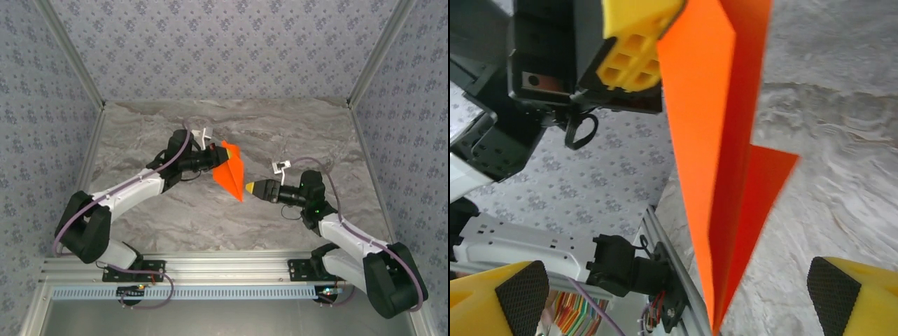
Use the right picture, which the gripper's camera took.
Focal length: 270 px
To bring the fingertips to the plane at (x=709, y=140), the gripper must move 1.2 cm to the right, 3.6 cm up and 3.2 cm forward.
